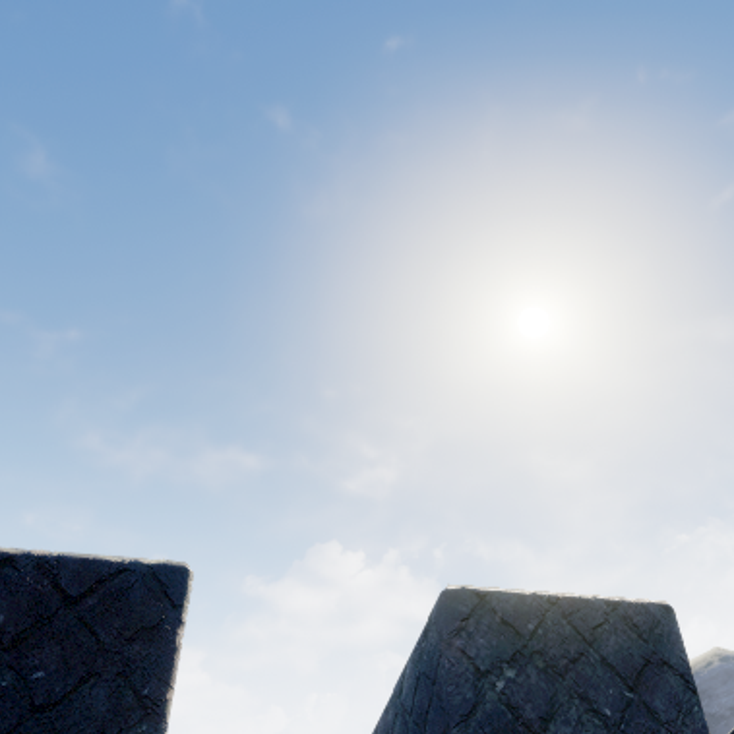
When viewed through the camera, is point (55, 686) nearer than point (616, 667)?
Yes

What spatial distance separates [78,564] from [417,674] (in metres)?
1.64

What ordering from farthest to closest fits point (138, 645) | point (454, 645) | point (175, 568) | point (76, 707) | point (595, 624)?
point (595, 624) > point (454, 645) > point (175, 568) > point (138, 645) > point (76, 707)

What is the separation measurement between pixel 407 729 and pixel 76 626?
1630 millimetres

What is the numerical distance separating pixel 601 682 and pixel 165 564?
6.75 feet

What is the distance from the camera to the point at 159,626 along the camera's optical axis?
2488 mm

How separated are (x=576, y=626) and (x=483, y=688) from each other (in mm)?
610

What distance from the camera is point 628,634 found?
10.1 ft

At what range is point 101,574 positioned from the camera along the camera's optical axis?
8.31 feet

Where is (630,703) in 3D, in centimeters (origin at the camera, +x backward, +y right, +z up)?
(-288, 125, -158)

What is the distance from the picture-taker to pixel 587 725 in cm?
277

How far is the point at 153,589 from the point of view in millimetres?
2555

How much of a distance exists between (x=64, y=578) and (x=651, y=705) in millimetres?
2656

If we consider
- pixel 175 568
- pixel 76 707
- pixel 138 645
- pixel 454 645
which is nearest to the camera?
pixel 76 707

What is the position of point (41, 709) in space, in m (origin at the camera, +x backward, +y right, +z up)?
(-2.24, -1.09, -1.17)

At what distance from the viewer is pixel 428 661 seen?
9.70 ft

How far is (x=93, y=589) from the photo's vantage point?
2495 mm

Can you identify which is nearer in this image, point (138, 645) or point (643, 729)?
point (138, 645)

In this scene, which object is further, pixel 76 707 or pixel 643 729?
pixel 643 729

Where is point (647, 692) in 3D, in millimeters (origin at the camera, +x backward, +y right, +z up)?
(-2940, 1361, -1566)

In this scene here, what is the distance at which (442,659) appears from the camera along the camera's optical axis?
9.26ft

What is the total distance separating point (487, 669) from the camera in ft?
9.12

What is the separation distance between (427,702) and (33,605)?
1714mm
